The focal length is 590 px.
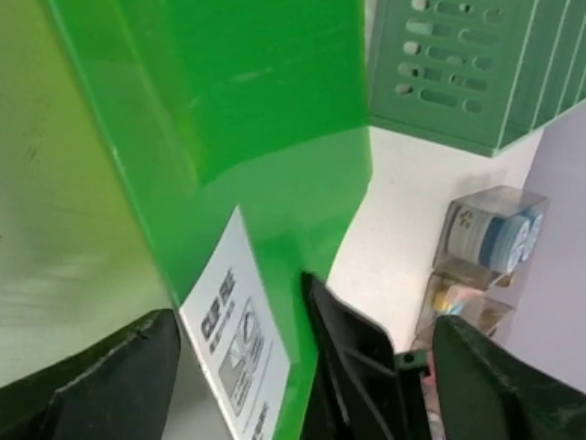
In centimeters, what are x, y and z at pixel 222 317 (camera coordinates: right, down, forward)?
(-2.0, 2.8, 16.9)

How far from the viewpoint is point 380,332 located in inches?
11.81

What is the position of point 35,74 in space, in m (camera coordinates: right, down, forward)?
(-0.079, -0.045, 0.189)

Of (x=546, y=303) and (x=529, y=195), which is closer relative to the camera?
(x=529, y=195)

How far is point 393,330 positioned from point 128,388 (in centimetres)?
48.8

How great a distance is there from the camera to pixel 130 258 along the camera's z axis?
0.806 feet

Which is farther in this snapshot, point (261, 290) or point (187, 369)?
point (187, 369)

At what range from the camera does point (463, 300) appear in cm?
66.1

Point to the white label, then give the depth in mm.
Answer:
(238, 344), 179 mm

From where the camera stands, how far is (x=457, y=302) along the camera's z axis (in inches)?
25.91

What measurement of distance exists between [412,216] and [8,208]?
378mm

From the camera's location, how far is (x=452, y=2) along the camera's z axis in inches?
12.31

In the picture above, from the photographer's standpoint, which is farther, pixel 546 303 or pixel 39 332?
pixel 546 303

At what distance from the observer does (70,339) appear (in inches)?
9.12

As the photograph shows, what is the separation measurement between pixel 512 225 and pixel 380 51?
12.54 inches

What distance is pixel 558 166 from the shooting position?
38.04 inches

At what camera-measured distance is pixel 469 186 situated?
2.121ft

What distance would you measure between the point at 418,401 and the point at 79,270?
17.7 cm
